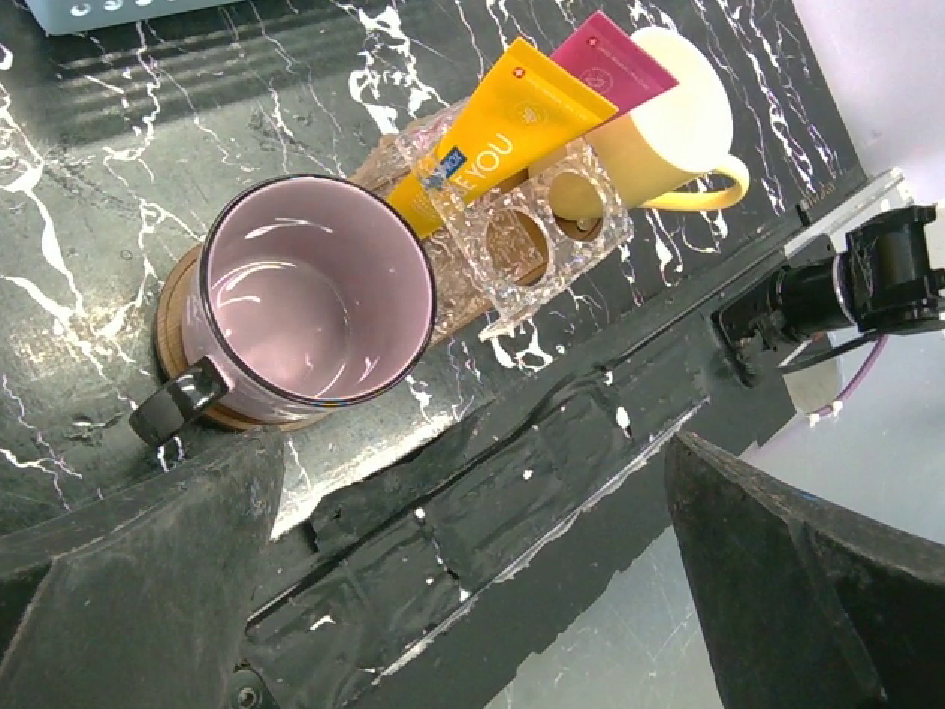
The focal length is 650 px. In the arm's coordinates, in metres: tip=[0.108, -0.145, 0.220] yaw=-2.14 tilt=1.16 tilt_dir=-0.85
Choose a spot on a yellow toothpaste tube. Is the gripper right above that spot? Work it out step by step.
Yellow toothpaste tube: pixel (531, 108)
Where the gripper would land: (255, 470)
Error right in the picture: about 0.052 m
Error up in the picture: about 0.130 m
Picture right, in the arm's axes = (cos(yaw), sin(yaw)) = (cos(-2.14), sin(-2.14)) = (-0.539, -0.842)
Picture up, in the arm's axes = (-sin(yaw), cos(yaw)) = (0.842, -0.539)
Move = error right * picture right + error up * picture up = 0.052 * (-0.539, -0.842) + 0.130 * (0.842, -0.539) = (0.081, -0.114) m
Target = tip + move = (0.108, -0.145) + (0.081, -0.114) = (0.189, -0.259) m
Distance to move = sqrt(0.081^2 + (-0.114)^2) = 0.140 m
Lined up (within 0.02 m)? 0.140 >= 0.02, so no
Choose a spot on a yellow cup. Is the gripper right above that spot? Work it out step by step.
Yellow cup: pixel (663, 142)
Where the gripper would land: (255, 470)
Error right in the picture: about 0.157 m
Error up in the picture: about 0.163 m
Picture right, in the arm's axes = (cos(yaw), sin(yaw)) = (cos(-2.14), sin(-2.14)) = (-0.539, -0.842)
Picture up, in the arm's axes = (-sin(yaw), cos(yaw)) = (0.842, -0.539)
Move = error right * picture right + error up * picture up = 0.157 * (-0.539, -0.842) + 0.163 * (0.842, -0.539) = (0.053, -0.220) m
Target = tip + move = (0.108, -0.145) + (0.053, -0.220) = (0.161, -0.365) m
Distance to move = sqrt(0.053^2 + (-0.220)^2) = 0.226 m
Lined up (within 0.02 m)? 0.226 >= 0.02, so no
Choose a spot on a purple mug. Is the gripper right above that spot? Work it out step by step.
Purple mug: pixel (310, 305)
Where the gripper would land: (255, 470)
Error right in the picture: about 0.010 m
Error up in the picture: about 0.077 m
Picture right, in the arm's axes = (cos(yaw), sin(yaw)) = (cos(-2.14), sin(-2.14)) = (-0.539, -0.842)
Picture up, in the arm's axes = (-sin(yaw), cos(yaw)) = (0.842, -0.539)
Move = error right * picture right + error up * picture up = 0.010 * (-0.539, -0.842) + 0.077 * (0.842, -0.539) = (0.059, -0.050) m
Target = tip + move = (0.108, -0.145) + (0.059, -0.050) = (0.167, -0.195) m
Distance to move = sqrt(0.059^2 + (-0.050)^2) = 0.077 m
Lined up (within 0.02 m)? 0.077 >= 0.02, so no
